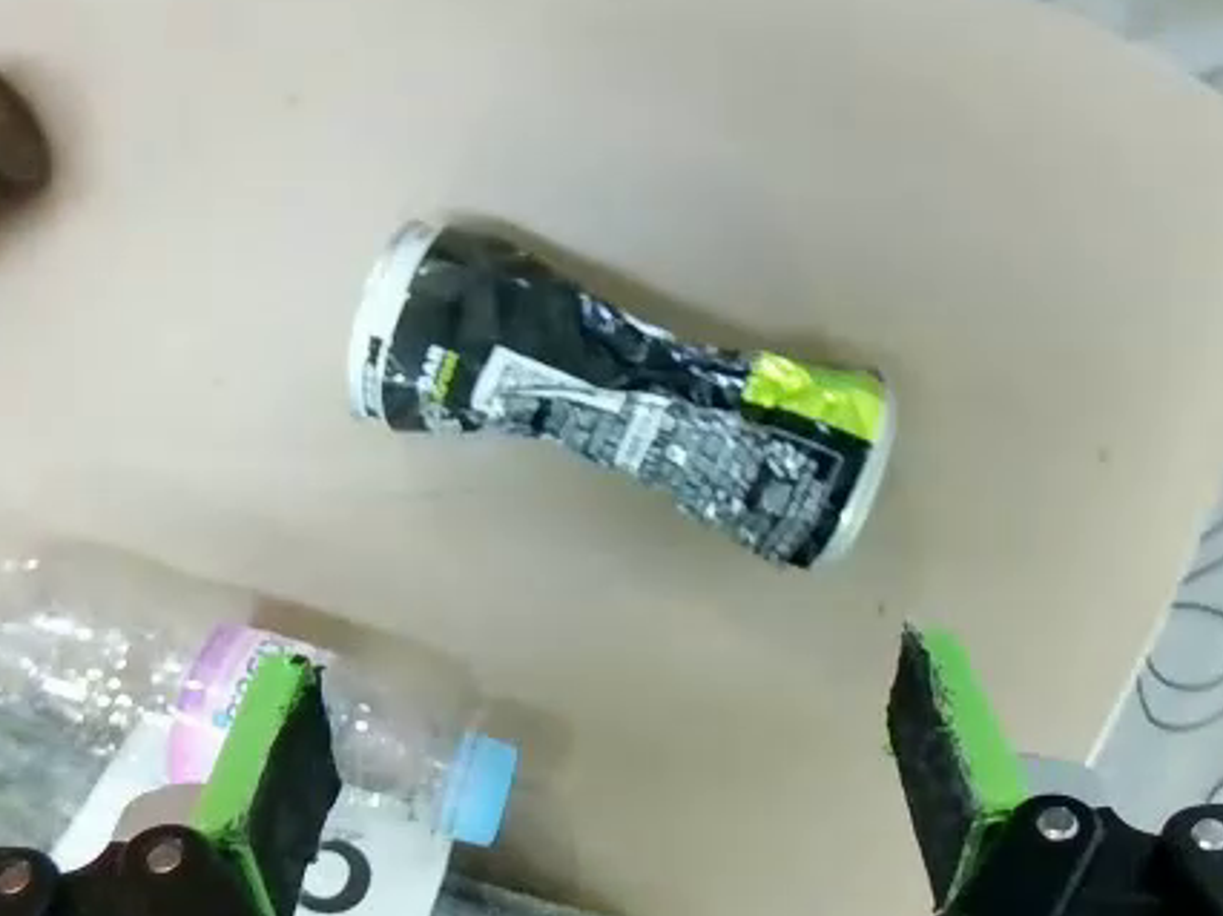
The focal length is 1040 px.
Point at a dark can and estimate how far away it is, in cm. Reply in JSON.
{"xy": [475, 340], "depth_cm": 24.2}
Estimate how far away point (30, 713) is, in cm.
30.8
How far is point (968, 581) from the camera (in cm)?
30.1
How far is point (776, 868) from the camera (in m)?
0.320
